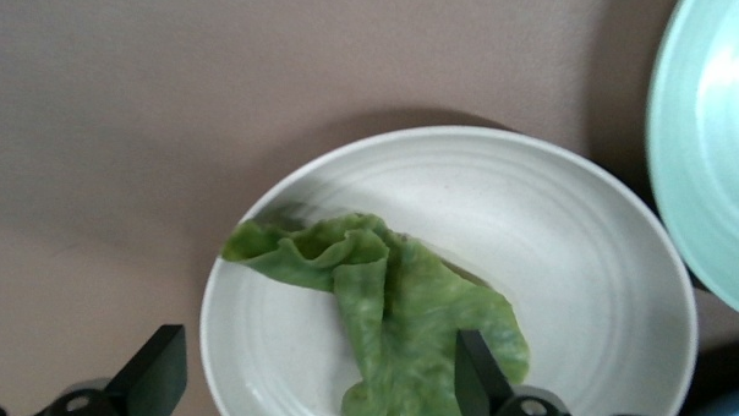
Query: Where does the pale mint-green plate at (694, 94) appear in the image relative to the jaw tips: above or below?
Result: Above
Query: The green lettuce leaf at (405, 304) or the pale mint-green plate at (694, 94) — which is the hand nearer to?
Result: The green lettuce leaf
